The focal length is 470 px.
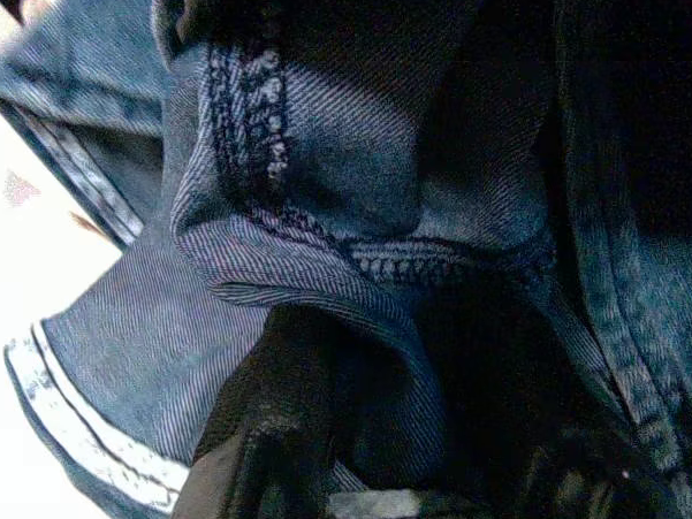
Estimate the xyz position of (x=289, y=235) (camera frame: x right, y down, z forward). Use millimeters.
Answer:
(-9, -4, 73)

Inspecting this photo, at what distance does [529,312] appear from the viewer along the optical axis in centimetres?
7.5

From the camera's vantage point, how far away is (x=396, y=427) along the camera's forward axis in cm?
7.8

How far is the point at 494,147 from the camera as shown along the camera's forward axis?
0.079 metres

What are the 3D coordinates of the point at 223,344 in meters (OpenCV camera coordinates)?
(-0.025, 0.017, 0.095)

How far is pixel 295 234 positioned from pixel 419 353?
27mm

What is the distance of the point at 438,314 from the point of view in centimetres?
8.4

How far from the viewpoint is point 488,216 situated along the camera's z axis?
8.2 centimetres

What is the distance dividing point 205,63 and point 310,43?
15mm

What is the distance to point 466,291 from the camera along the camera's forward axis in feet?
0.277

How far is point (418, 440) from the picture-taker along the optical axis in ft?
0.249

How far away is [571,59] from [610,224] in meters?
0.033

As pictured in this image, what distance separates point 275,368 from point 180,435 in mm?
38

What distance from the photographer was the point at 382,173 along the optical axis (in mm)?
74

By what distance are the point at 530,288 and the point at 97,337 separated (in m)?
0.094

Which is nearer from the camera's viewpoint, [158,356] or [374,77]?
[374,77]

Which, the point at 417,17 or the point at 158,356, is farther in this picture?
the point at 158,356

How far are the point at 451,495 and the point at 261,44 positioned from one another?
0.244 feet

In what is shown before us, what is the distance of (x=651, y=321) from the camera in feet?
0.281

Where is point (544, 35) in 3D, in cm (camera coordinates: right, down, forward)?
(3.2, -3.7, 7.4)
